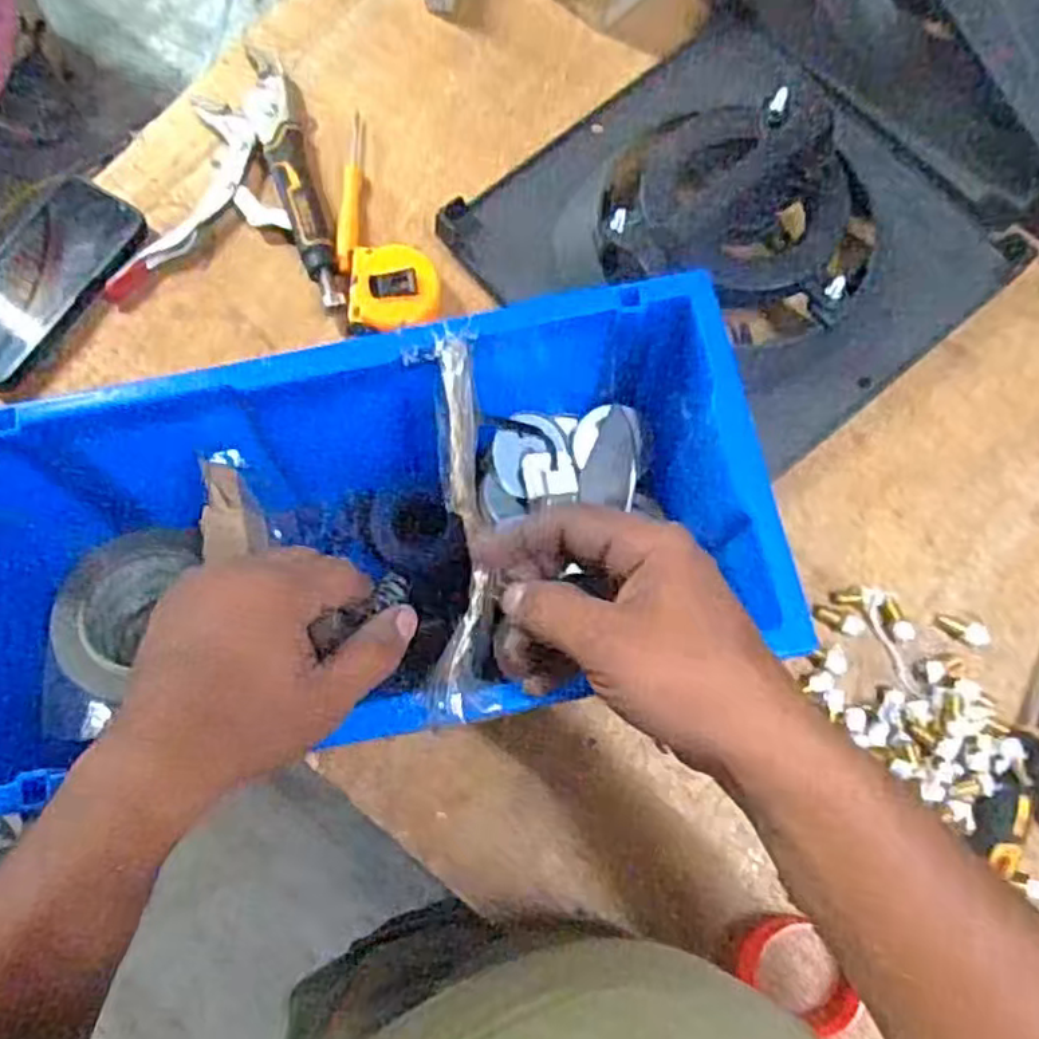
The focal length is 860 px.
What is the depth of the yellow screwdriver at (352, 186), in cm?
64.6
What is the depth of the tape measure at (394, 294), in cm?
61.8
